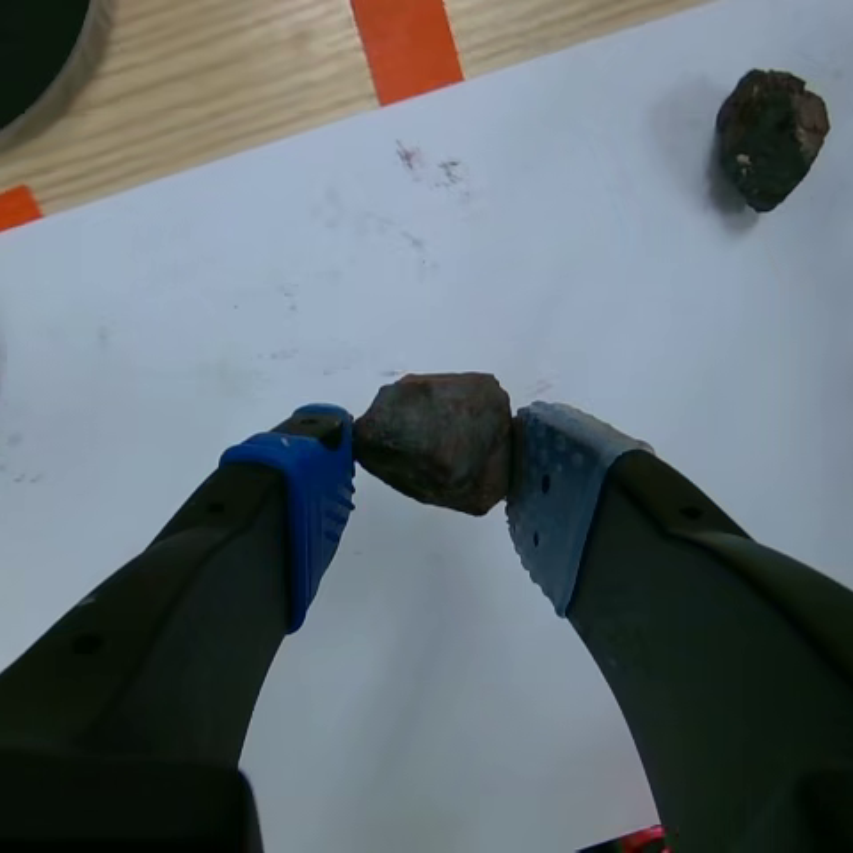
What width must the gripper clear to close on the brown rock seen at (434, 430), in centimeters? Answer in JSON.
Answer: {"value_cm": 3.0}
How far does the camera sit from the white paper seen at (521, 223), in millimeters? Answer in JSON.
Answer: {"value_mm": 166}
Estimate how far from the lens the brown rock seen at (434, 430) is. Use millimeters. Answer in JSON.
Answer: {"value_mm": 130}
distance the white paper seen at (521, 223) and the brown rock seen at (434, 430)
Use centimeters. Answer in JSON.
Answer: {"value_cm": 6.6}
